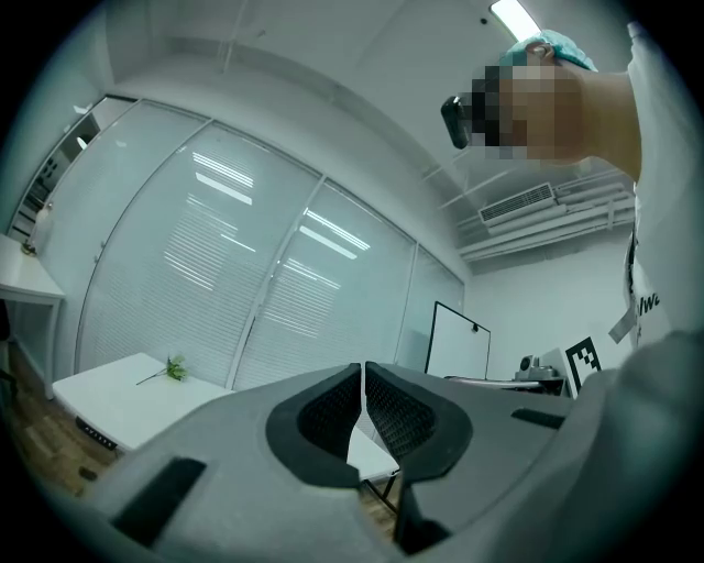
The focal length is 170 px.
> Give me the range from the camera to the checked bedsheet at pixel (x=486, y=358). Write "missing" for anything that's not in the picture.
missing
> From where this photo was taken, how far away is the whiteboard at pixel (x=457, y=342)? Write "missing" for anything that's not in the picture.
About 4.2 feet.
